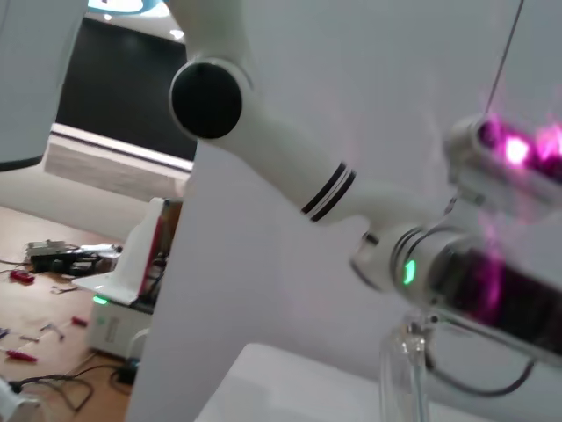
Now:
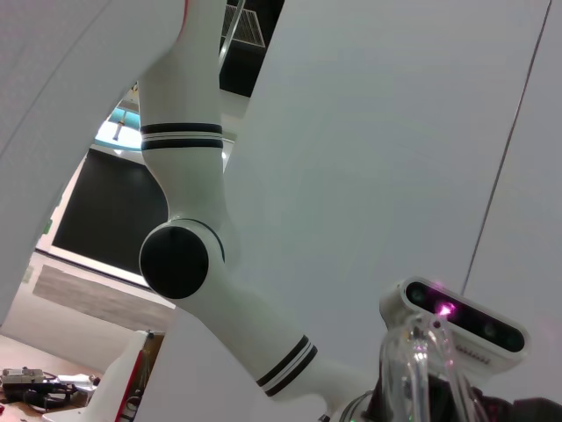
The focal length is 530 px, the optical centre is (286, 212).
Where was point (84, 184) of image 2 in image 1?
[78, 56]
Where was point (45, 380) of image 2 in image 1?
[69, 250]
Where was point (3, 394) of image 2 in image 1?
[32, 265]
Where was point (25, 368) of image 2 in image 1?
[48, 241]
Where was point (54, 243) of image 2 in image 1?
[57, 121]
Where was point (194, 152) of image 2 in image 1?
out of view
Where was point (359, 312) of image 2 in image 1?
[376, 159]
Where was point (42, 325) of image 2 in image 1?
[58, 201]
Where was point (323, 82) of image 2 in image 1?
out of view
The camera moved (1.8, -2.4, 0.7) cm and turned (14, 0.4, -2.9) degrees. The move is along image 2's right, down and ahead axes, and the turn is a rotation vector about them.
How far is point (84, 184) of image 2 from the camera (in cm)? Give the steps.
In image 1: (78, 56)
Lens distortion: small
Without the rotation = (78, 56) rotated by (-14, -0.4, 2.9) degrees = (87, 180)
Parallax in y = 180 − 184 = -4 px, too small to triangulate
Estimated depth ≈ 418.5 cm
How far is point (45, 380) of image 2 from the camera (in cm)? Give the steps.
In image 1: (69, 250)
Lens distortion: small
Without the rotation = (69, 250) rotated by (-14, -0.4, 2.9) degrees = (49, 373)
Parallax in y = 373 − 380 = -7 px, too small to triangulate
Estimated depth ≈ 284.6 cm
